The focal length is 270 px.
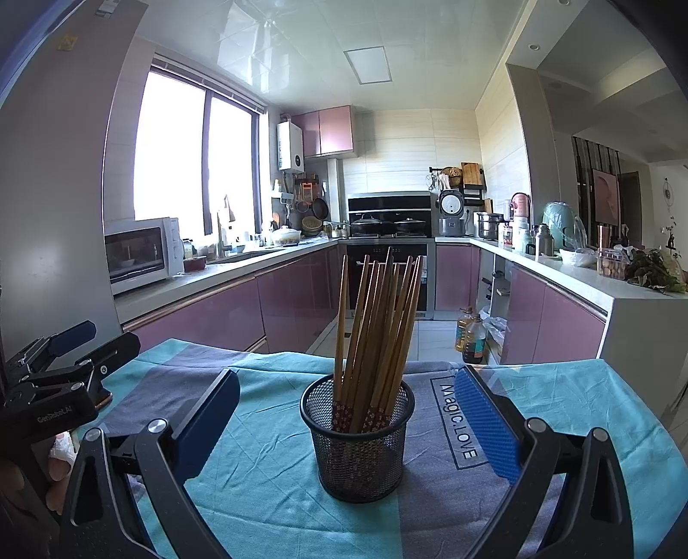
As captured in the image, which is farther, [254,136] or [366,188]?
[366,188]

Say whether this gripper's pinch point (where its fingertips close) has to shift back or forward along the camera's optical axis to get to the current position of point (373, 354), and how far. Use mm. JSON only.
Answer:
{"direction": "forward", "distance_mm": 98}

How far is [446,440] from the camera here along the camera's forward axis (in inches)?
9.68

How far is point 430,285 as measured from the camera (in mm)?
2393

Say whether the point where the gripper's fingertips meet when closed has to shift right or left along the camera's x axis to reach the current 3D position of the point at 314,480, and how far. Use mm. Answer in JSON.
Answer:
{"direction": "left", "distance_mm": 32}

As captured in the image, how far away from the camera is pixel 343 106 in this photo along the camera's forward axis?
231.3cm

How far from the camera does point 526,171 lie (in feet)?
4.440

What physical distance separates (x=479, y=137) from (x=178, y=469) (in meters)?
3.285

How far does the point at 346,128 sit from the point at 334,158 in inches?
15.54

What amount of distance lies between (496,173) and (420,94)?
109.3 centimetres

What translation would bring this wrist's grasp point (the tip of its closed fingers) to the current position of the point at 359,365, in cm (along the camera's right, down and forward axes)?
(1.1, 2.3, 10.0)

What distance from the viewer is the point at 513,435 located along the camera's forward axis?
0.199ft

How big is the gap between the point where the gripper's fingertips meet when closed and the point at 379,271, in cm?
14.5

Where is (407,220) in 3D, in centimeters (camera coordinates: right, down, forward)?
(60.1, -75.2, 246.0)

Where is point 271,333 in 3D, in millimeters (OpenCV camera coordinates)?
(-392, 190, 1353)

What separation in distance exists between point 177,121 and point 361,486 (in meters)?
2.057

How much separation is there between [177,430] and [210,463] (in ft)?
0.752

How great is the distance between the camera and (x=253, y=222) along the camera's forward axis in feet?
7.675

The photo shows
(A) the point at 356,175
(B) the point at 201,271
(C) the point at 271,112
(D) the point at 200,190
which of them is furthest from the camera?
(A) the point at 356,175

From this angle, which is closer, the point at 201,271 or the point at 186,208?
the point at 201,271

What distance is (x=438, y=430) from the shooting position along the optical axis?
0.264 m

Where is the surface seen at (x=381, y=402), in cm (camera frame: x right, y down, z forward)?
(3.0, 8.7, 20.9)

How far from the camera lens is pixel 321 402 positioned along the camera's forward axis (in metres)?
0.216

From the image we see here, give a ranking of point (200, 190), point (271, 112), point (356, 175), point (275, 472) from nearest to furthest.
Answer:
point (275, 472) < point (200, 190) < point (271, 112) < point (356, 175)

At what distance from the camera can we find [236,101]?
1654 mm

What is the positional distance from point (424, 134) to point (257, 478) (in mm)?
3149

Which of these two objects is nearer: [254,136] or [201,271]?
[201,271]
